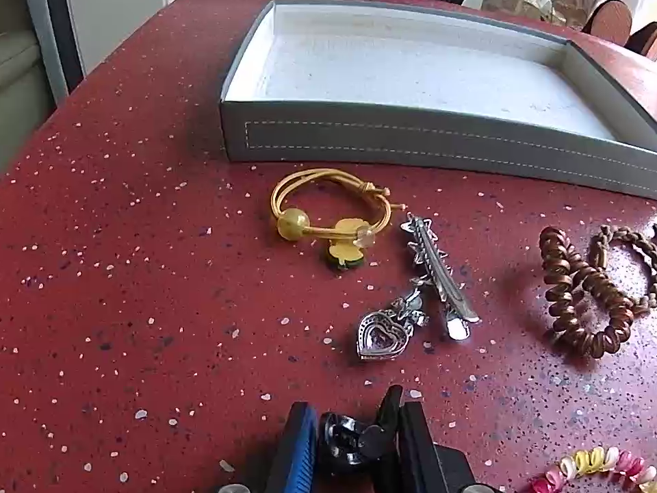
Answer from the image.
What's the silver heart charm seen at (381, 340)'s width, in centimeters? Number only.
1.9
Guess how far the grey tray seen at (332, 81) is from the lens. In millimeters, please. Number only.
262
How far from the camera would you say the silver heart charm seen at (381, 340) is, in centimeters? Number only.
14.9
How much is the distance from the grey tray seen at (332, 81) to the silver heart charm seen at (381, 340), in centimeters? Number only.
20.4
